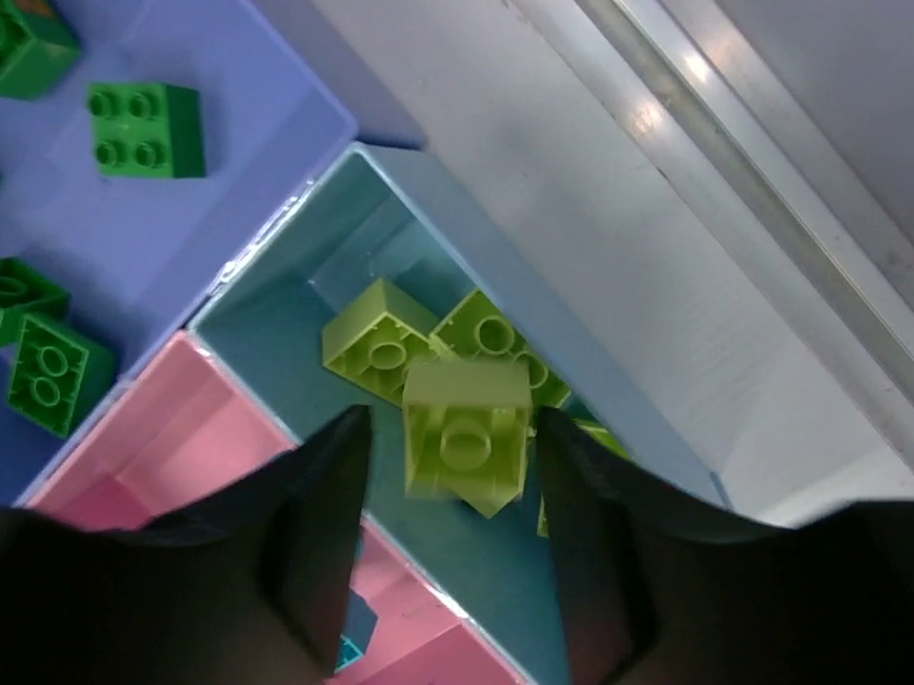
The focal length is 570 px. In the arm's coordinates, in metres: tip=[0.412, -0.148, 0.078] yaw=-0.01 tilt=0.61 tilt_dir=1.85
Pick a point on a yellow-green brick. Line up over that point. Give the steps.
Yellow-green brick: at (464, 435)
Going straight down, the gripper lands at: (461, 401)
Gap right in the picture ≈ 0.001 m
Gap up in the picture ≈ -0.010 m
Picture right, in the arm's axes = (cos(yaw), sin(yaw)) = (cos(-0.01), sin(-0.01)) = (1.000, -0.010)
Picture up, in the arm's axes = (-sin(yaw), cos(yaw)) = (0.010, 1.000)
Move = gap right × picture right + gap up × picture up = 0.001 × (1.000, -0.010) + (-0.010) × (0.010, 1.000) = (0.001, -0.010) m
New position = tip + move = (0.412, -0.148) + (0.001, -0.010) = (0.413, -0.158) m
Length of the move = √(0.001² + (-0.010)²) = 0.010 m
Lined up before moving (within 0.02 m)? 0.010 < 0.02, so yes
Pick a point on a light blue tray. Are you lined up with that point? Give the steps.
Light blue tray: at (416, 257)
Going straight down, the gripper lands at: (461, 401)
Gap right in the picture ≈ -0.027 m
Gap up in the picture ≈ 0.034 m
Picture right, in the arm's axes = (cos(yaw), sin(yaw)) = (cos(-0.01), sin(-0.01)) = (1.000, -0.010)
Picture up, in the arm's axes = (-sin(yaw), cos(yaw)) = (0.010, 1.000)
Move = gap right × picture right + gap up × picture up = -0.027 × (1.000, -0.010) + 0.034 × (0.010, 1.000) = (-0.027, 0.034) m
New position = tip + move = (0.412, -0.148) + (-0.027, 0.034) = (0.385, -0.114) m
Length of the move = √((-0.027)² + 0.034²) = 0.043 m
Lined up (within 0.02 m)? 0.043 ≥ 0.02, so no
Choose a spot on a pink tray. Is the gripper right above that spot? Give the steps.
Pink tray: at (159, 444)
Going straight down, the gripper lands at: (461, 401)
Gap right in the picture ≈ -0.151 m
Gap up in the picture ≈ -0.053 m
Picture right, in the arm's axes = (cos(yaw), sin(yaw)) = (cos(-0.01), sin(-0.01)) = (1.000, -0.010)
Picture up, in the arm's axes = (-sin(yaw), cos(yaw)) = (0.010, 1.000)
Move = gap right × picture right + gap up × picture up = -0.151 × (1.000, -0.010) + (-0.053) × (0.010, 1.000) = (-0.152, -0.051) m
New position = tip + move = (0.412, -0.148) + (-0.152, -0.051) = (0.260, -0.199) m
Length of the move = √((-0.152)² + (-0.051)²) = 0.160 m
Lined up (within 0.02 m)? 0.160 ≥ 0.02, so no
